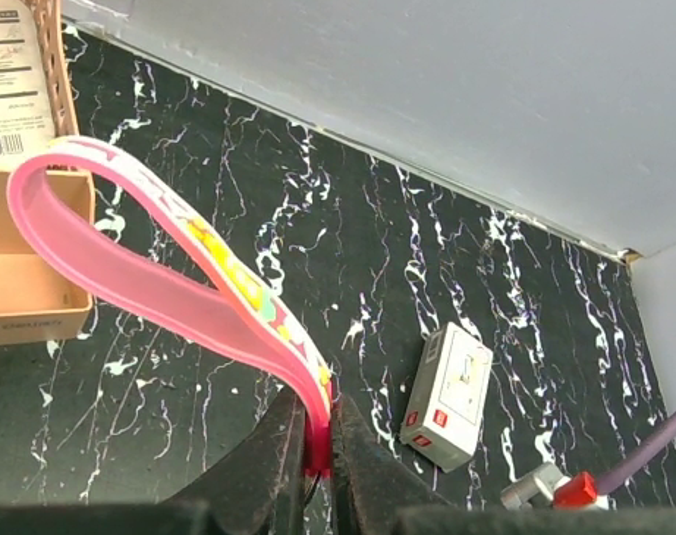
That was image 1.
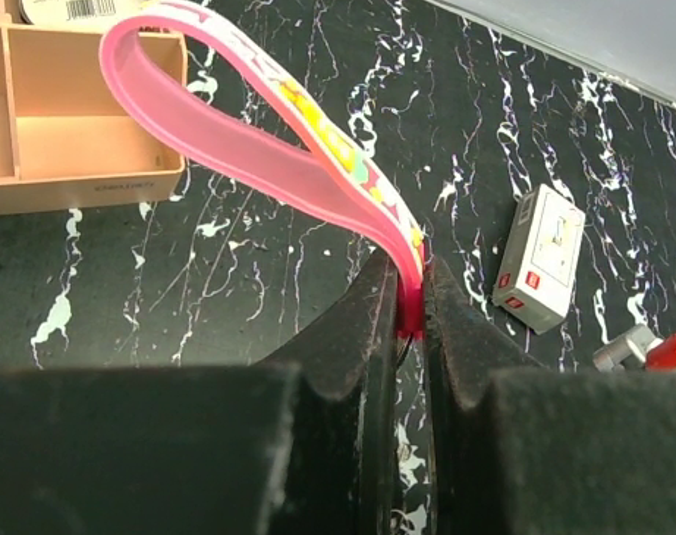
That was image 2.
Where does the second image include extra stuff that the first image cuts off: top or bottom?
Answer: bottom
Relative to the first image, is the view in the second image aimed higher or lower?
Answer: lower
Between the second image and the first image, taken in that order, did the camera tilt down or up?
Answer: up
